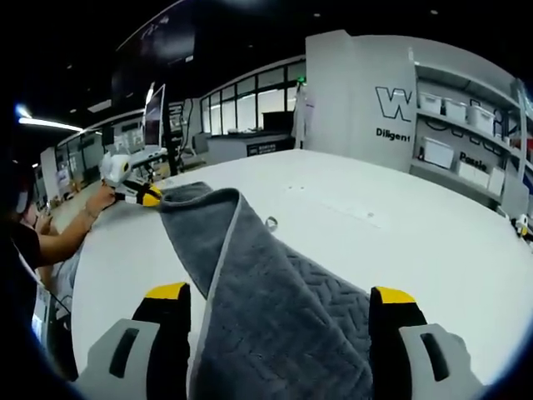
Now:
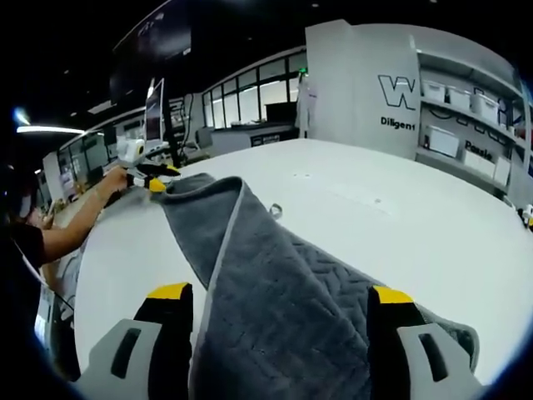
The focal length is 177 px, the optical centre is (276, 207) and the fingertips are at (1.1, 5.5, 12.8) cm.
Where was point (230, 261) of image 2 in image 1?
[228, 271]
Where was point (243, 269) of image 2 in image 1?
[241, 280]
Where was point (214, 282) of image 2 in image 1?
[213, 291]
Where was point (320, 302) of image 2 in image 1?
[313, 311]
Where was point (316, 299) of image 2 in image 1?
[309, 309]
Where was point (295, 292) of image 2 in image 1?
[289, 302]
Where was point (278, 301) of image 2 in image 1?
[274, 310]
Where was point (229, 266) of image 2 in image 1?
[227, 276]
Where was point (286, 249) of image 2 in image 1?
[281, 261]
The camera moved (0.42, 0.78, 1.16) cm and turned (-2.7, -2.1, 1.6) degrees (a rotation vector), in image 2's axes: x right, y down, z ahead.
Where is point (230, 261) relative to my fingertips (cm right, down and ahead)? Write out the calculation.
Same point in image 1: (228, 271)
Lens distortion: small
With the camera's turn undone = (228, 271) rotated by (2.7, 2.1, -1.6) degrees = (237, 262)
Parallax in x = 237 - 230 = 7 px, too small to triangulate
Estimated depth ~ 19.2 cm
Right of the camera ~ -5.3 cm
Down from the camera ~ 6.2 cm
From the fingertips = (right, down, depth) - fingertips = (-5.3, 6.2, 19.2) - (1.1, 5.5, 12.8) = (-6.4, 0.7, 6.4) cm
Between the fingers? no
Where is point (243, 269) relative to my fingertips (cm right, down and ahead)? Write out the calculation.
Same point in image 1: (241, 280)
Lens distortion: small
With the camera's turn undone = (241, 280) rotated by (2.7, 2.1, -1.6) degrees = (250, 271)
Parallax in x = 250 - 243 = 7 px, too small to triangulate
Estimated depth ~ 18.2 cm
Right of the camera ~ -3.6 cm
Down from the camera ~ 6.8 cm
From the fingertips = (right, down, depth) - fingertips = (-3.6, 6.8, 18.2) - (1.1, 5.5, 12.8) = (-4.7, 1.3, 5.4) cm
Between the fingers? no
